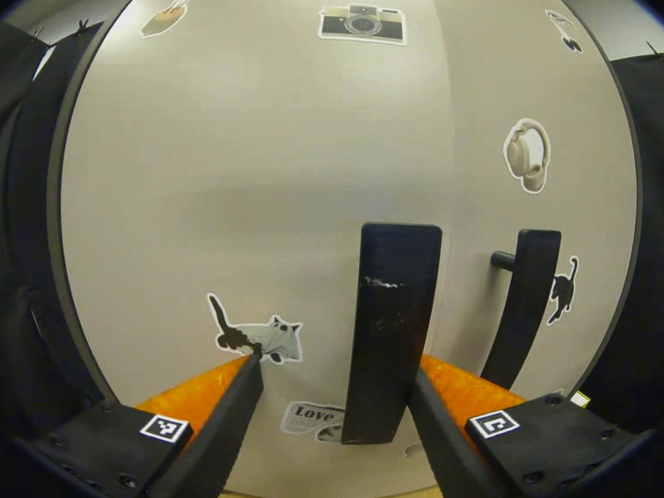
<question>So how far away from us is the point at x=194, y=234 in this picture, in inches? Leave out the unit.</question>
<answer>5.3</answer>
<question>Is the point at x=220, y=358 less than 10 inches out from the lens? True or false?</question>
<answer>true</answer>
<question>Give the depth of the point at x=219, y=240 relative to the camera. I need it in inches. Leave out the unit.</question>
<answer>5.4</answer>
